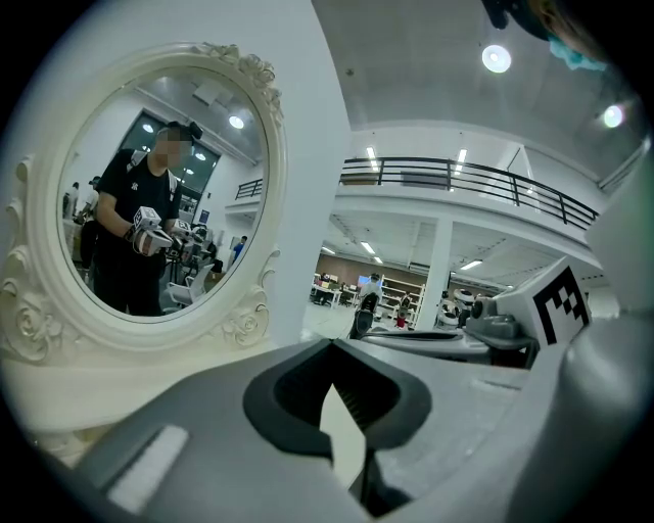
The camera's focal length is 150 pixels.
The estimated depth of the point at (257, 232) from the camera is thirty-nine centimetres.
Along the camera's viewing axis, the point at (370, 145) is three hundred seven centimetres out.
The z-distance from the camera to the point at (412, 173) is two hundred forty-four centimetres.
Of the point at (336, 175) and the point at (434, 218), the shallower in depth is the point at (336, 175).
